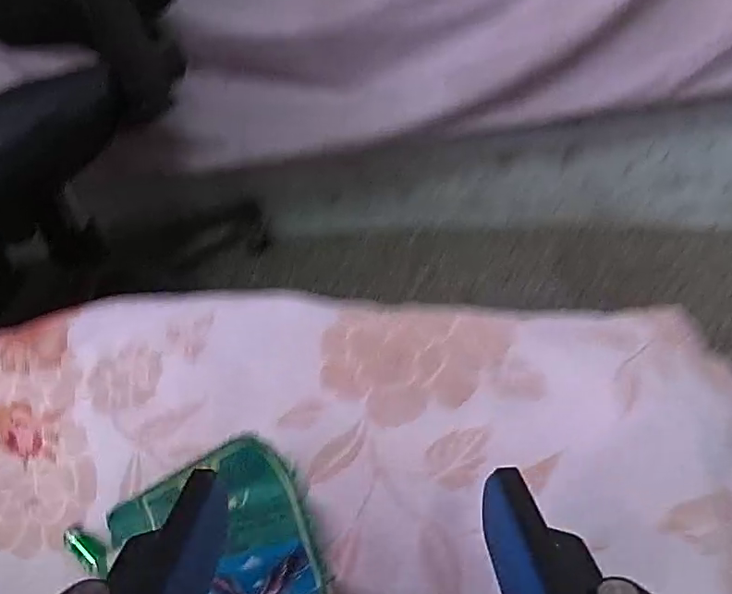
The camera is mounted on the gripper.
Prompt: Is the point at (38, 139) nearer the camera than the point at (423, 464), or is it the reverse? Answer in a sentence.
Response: The point at (423, 464) is closest.

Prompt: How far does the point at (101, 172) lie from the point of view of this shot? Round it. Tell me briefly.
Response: 40 inches or so.

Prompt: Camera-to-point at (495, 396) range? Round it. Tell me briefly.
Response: 7 inches or so.

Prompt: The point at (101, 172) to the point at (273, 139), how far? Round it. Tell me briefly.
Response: About 14 inches, straight-line.

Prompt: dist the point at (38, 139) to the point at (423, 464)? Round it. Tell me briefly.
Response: 21 inches

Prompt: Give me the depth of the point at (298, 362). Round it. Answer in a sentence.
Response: The depth is 8 inches.

